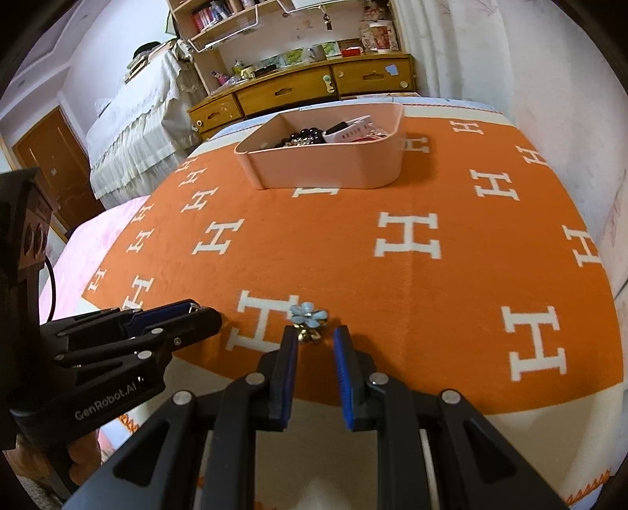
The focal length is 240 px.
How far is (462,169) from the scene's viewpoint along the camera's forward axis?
0.193m

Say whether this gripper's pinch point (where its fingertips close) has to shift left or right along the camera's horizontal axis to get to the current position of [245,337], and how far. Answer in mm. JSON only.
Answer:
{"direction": "left", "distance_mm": 46}

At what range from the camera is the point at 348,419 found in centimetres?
6.9

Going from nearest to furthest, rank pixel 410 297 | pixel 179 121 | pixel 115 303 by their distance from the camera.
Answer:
1. pixel 410 297
2. pixel 115 303
3. pixel 179 121

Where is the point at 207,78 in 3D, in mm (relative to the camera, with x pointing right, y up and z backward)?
(-690, 1231, -1051)

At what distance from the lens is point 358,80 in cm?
78.4

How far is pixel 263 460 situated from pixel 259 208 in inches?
8.43

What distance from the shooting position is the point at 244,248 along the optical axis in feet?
0.658

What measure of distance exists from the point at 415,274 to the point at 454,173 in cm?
13.0

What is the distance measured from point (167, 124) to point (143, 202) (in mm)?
655

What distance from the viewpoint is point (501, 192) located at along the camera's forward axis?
16.3cm

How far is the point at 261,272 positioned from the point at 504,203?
0.704ft

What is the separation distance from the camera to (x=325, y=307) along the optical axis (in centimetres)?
14.7

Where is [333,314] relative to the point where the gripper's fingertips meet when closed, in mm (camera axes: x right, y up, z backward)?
(10, 10, -13)

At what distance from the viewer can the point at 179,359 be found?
5.91 inches

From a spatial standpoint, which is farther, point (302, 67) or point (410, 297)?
point (302, 67)

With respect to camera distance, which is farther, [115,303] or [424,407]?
[115,303]

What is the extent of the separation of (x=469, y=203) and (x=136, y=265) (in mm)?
373

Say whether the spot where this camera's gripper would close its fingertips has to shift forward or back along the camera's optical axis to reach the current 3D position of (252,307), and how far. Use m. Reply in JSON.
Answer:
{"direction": "forward", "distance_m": 0.032}

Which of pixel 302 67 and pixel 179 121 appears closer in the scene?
pixel 302 67

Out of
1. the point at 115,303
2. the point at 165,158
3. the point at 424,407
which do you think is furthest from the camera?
the point at 165,158

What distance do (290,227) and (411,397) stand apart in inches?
6.45

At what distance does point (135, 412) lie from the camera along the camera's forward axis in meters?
0.128

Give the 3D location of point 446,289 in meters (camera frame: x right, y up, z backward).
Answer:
(0.080, -0.012, -0.130)

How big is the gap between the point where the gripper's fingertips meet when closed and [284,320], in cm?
2.9

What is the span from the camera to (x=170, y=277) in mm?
210

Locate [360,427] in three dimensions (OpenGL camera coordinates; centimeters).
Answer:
(1.5, -5.2, -6.6)
